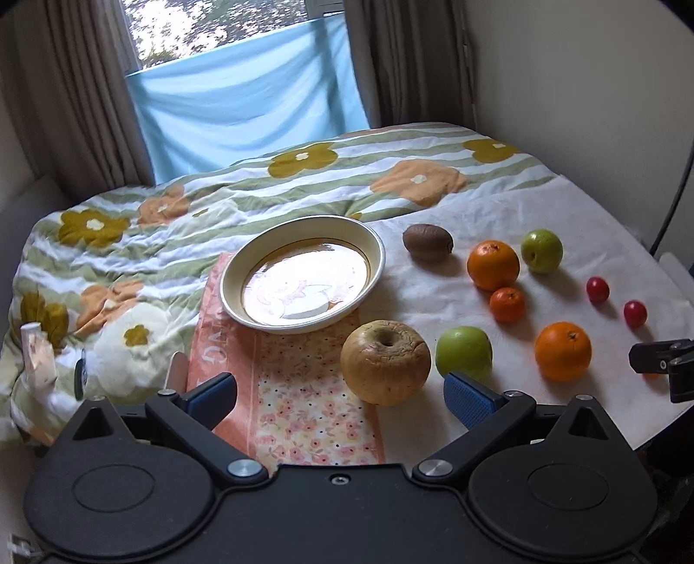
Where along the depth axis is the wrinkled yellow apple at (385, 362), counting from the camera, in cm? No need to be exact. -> 23 centimetres
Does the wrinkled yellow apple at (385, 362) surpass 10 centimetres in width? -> no
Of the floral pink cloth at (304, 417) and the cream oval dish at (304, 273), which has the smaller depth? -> the floral pink cloth
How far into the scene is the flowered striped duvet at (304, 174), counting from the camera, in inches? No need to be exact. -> 41 inches
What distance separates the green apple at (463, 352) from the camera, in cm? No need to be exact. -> 24 centimetres
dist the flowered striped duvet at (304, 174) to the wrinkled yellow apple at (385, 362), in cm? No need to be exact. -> 96 centimetres
